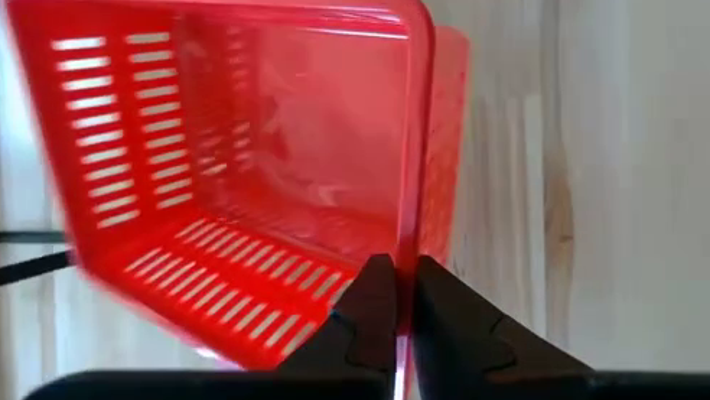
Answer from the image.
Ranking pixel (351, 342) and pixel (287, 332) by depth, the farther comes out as pixel (287, 332).
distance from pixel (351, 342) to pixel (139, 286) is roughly 16 cm
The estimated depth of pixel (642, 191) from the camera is 25 cm.
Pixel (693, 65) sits 24 cm from the camera.
